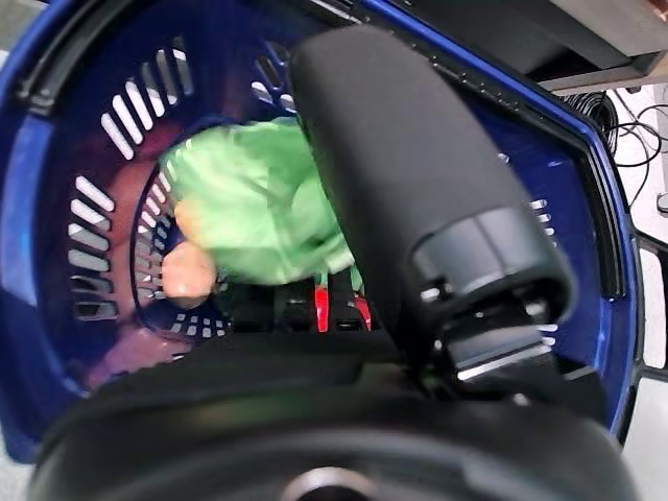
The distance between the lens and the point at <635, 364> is 0.262 m.
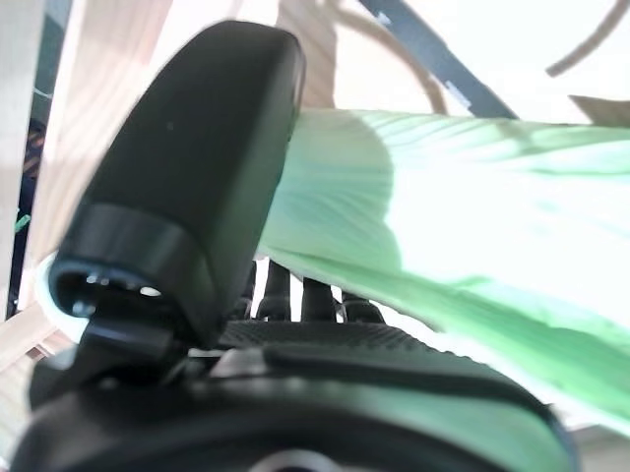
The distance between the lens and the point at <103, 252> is 0.051 m.
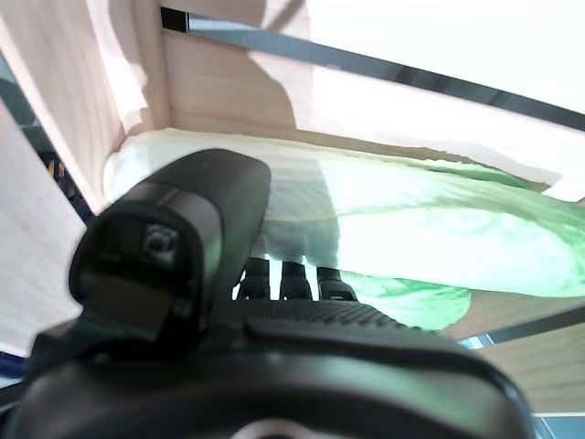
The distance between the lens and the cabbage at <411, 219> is 0.150 m.
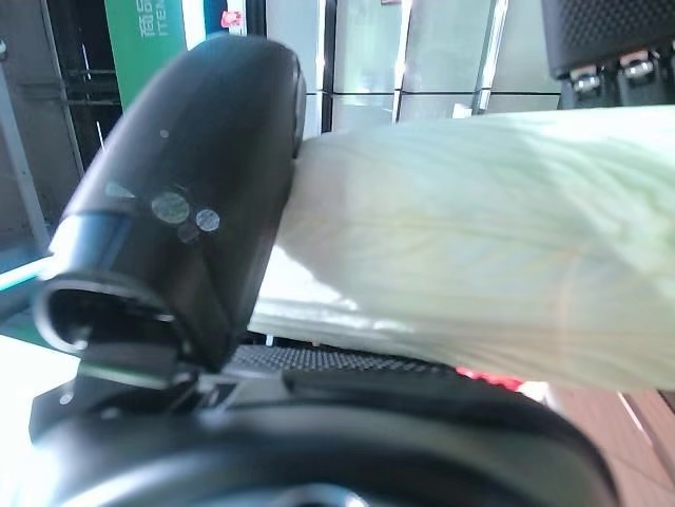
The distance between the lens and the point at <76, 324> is 0.058 m.
